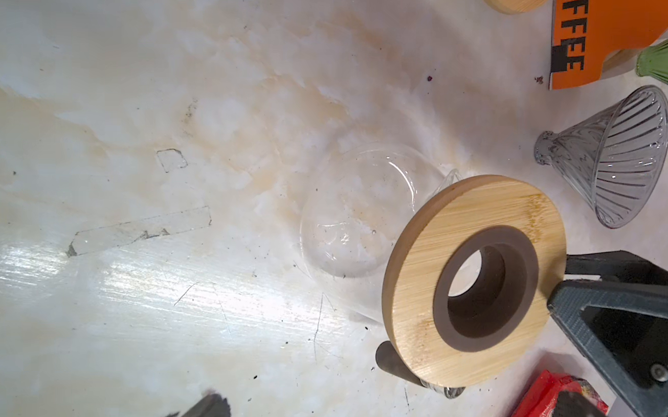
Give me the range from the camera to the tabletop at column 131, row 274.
21.8 cm
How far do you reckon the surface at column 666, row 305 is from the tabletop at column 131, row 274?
28.0 cm
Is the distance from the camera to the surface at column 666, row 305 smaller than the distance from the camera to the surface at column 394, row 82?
yes
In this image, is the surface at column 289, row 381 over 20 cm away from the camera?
yes
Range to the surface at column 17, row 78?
18.1 cm
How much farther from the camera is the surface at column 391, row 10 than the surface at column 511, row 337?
6.5 cm
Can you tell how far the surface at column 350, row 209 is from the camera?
25.9 cm
